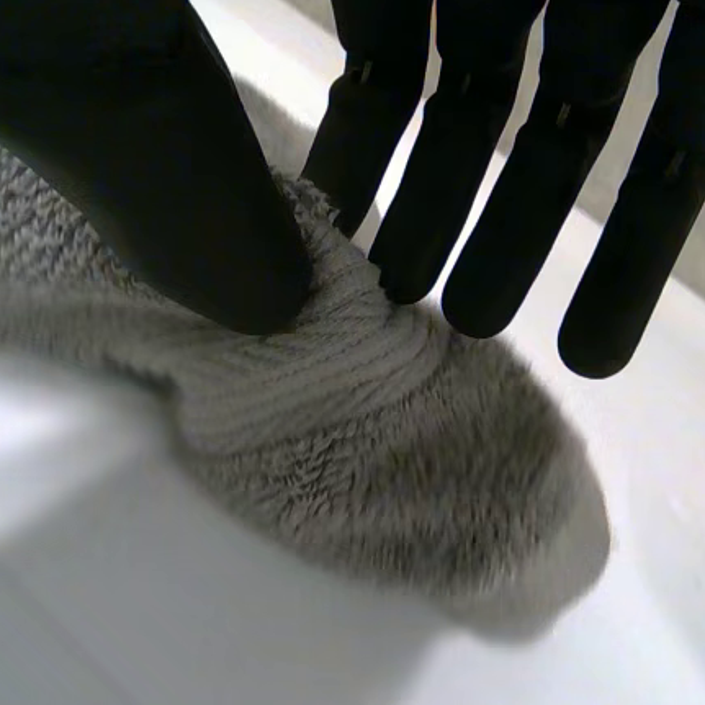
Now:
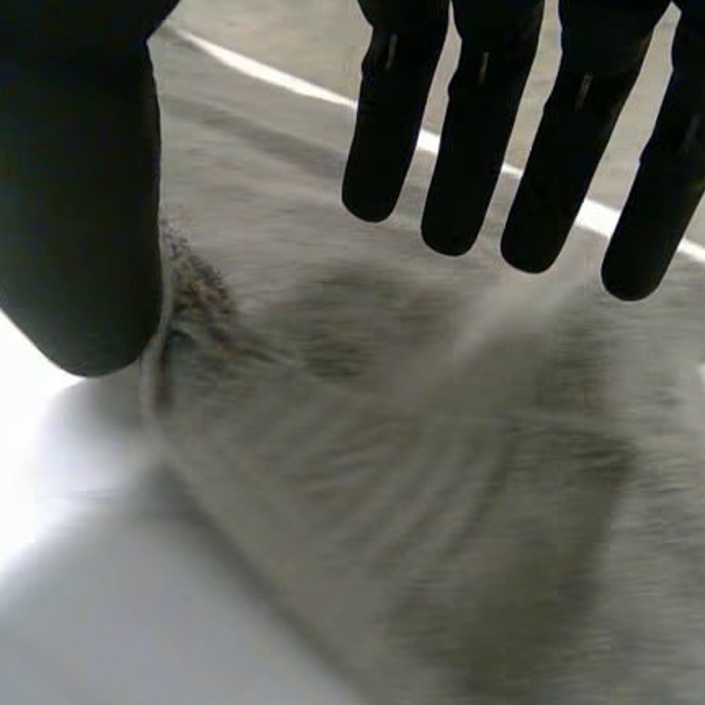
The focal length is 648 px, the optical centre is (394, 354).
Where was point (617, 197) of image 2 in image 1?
[599, 213]
